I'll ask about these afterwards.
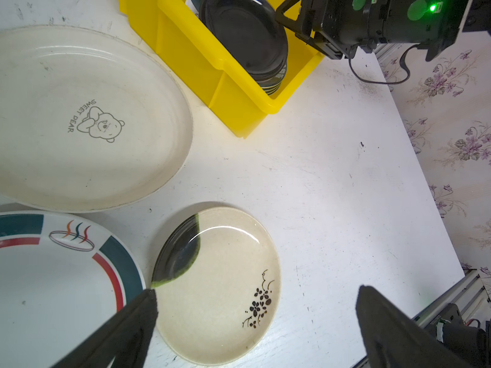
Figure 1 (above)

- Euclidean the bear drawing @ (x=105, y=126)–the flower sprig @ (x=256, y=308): 26.9cm
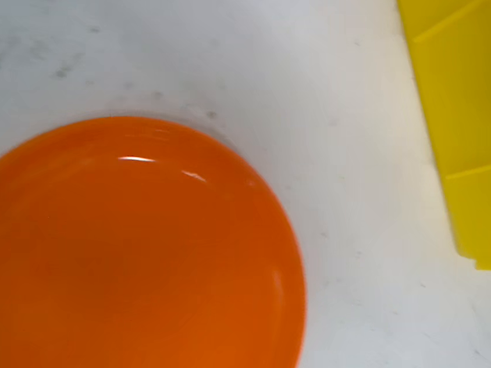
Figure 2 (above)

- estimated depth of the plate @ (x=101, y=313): 17.0cm
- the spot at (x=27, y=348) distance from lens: 15.8cm
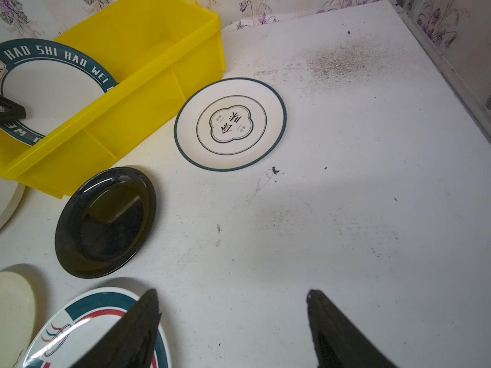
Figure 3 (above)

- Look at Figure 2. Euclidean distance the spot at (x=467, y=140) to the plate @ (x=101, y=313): 24.1cm
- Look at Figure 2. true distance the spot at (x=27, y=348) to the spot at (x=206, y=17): 16.6cm
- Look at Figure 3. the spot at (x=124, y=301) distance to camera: 23.2cm
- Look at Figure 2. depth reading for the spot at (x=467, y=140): 25.3cm
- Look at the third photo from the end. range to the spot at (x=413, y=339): 6.1cm
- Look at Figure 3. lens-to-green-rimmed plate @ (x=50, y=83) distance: 29.0cm
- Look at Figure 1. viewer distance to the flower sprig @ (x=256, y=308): 25.5cm
